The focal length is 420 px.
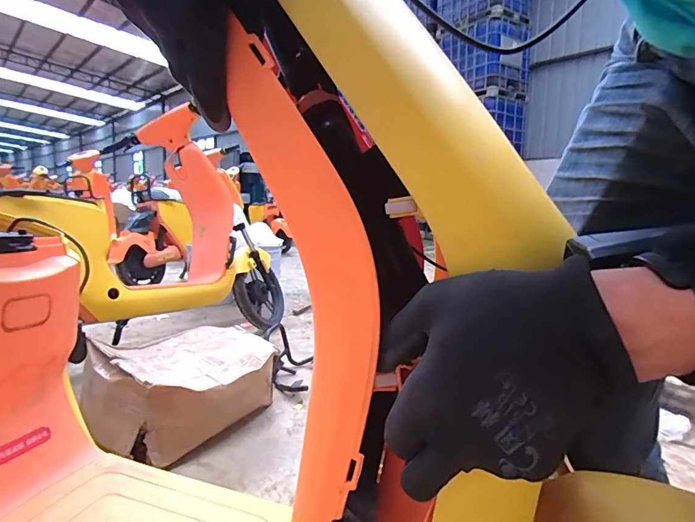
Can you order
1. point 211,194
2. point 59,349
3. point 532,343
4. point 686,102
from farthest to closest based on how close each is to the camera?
1. point 211,194
2. point 59,349
3. point 686,102
4. point 532,343

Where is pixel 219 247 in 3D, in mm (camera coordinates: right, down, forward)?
(-496, -53, 1635)

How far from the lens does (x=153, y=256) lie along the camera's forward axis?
7.124 feet

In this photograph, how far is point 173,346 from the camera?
1147mm

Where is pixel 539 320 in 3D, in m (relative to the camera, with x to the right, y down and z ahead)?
(0.085, 0.026, 0.190)

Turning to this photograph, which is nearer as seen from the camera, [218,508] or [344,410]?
[344,410]

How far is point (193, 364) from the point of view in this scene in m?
1.085

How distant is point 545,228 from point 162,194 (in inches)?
86.31

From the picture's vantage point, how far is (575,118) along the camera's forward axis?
4.368 ft

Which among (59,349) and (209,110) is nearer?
(209,110)

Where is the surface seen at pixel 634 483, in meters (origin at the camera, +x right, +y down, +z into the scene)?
(0.213, 0.165, 0.324)

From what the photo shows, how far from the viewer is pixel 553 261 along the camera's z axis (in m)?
0.258

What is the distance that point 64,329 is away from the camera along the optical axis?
22.02 inches

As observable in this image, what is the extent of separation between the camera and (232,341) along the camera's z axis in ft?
3.959

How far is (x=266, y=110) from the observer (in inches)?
10.35

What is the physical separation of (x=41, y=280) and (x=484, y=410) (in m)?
0.540

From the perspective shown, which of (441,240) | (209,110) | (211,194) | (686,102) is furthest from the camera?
(211,194)

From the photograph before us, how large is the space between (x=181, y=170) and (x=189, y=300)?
0.502 metres

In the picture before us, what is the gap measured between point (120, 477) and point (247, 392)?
0.547m

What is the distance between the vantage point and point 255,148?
285mm

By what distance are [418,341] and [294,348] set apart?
1509mm

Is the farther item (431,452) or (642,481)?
(642,481)

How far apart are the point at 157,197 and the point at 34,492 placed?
1.840 meters
